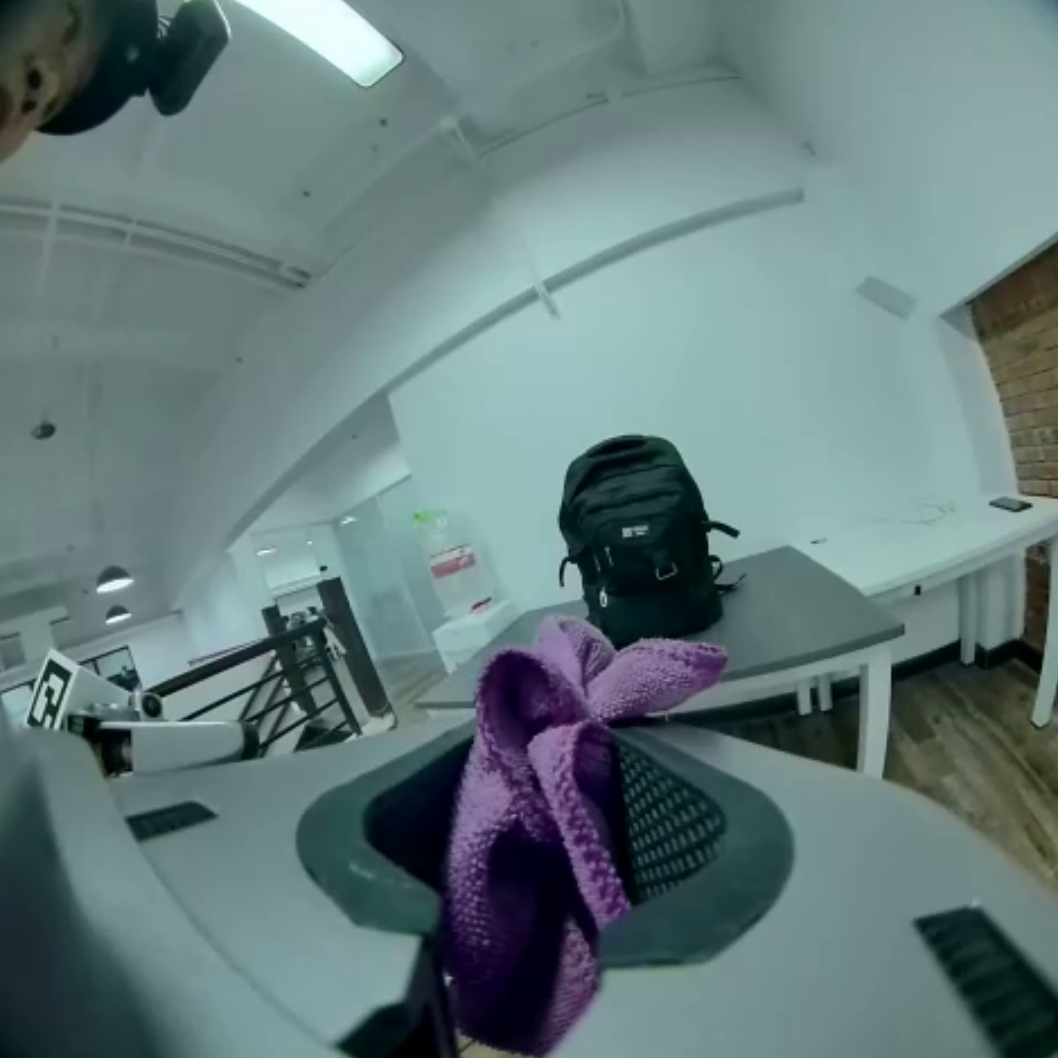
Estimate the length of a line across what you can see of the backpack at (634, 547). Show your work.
Actual size ≈ 35.9 cm
Edge pixels: (584, 585), (700, 499)
Size in the image = sqrt((700 - 584)^2 + (585 - 499)^2) = 144 px
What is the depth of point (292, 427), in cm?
208.4
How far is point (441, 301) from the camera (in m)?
1.490
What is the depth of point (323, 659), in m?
2.128
